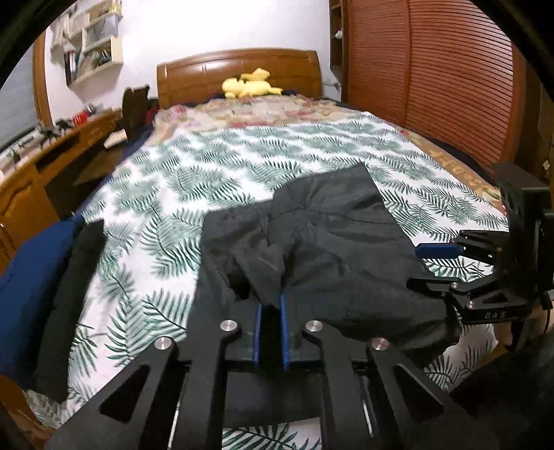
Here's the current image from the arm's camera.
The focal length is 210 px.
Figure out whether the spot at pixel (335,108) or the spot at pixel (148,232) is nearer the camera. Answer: The spot at pixel (148,232)
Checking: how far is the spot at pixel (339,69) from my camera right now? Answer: 137.5 centimeters
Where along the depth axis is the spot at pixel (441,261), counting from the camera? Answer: 26.5 centimeters
